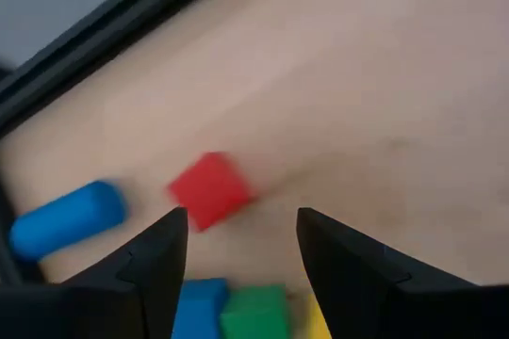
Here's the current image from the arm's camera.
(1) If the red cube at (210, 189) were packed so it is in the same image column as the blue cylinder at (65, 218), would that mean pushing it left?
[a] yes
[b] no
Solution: a
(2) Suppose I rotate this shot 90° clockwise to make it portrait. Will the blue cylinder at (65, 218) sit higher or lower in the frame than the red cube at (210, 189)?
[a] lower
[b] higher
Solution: b
